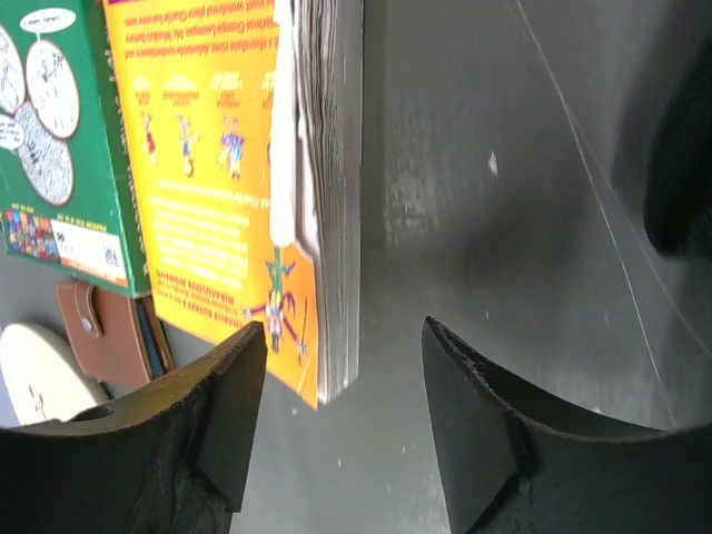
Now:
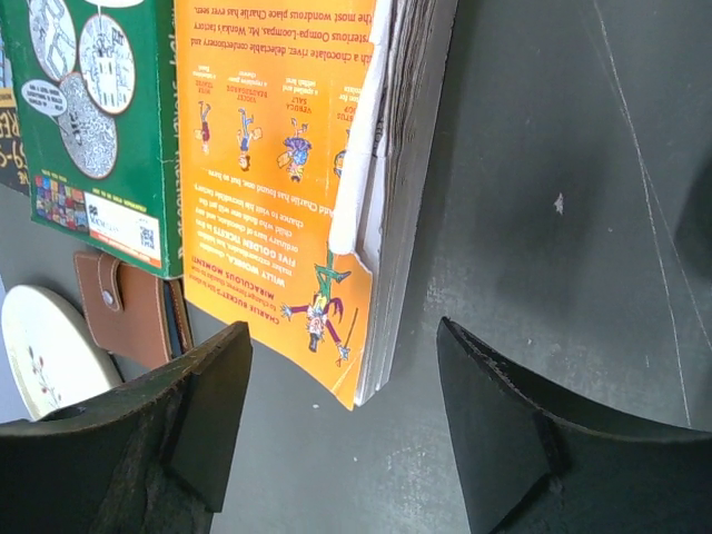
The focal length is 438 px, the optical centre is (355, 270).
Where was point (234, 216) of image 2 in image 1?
[187, 223]
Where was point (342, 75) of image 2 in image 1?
[261, 63]
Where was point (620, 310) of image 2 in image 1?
[570, 269]
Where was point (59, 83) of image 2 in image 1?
[14, 116]
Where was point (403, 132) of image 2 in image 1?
[322, 110]
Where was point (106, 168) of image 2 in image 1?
[65, 193]
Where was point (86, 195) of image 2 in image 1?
[52, 222]
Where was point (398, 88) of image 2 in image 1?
[309, 64]
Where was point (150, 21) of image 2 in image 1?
[84, 39]
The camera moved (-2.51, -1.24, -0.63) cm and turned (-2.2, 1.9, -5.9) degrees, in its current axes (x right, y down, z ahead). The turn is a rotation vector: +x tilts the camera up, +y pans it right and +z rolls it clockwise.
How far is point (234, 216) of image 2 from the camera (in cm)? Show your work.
In image 1: (187, 223)
Lens distortion: small
With the camera's turn undone = (187, 223) rotated by (2.2, -1.9, 5.9) degrees = (176, 187)
Disparity in x = 176 - 234 = -58 px
Pixels from centre = 176 - 355 = -179 px
Depth = (focal length × move right - pixels from centre × move ahead) / disparity = (438 × (-2.51) - (-179) × (-0.63)) / (-58) = (-1099.38 - 112.77) / (-58) = -1212.15 / (-58) = 20.9 cm
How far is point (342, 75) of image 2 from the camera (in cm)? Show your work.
In image 1: (261, 63)
Lens distortion: small
With the camera's turn undone = (261, 63) rotated by (2.2, -1.9, 5.9) degrees = (267, 31)
Disparity in x = 267 - 342 = -75 px
Pixels from centre = 267 - 355 = -88 px
Depth = (focal length × move right - pixels from centre × move ahead) / disparity = (438 × (-2.51) - (-88) × (-0.63)) / (-75) = (-1099.38 - 55.44) / (-75) = -1154.82 / (-75) = 15.4 cm
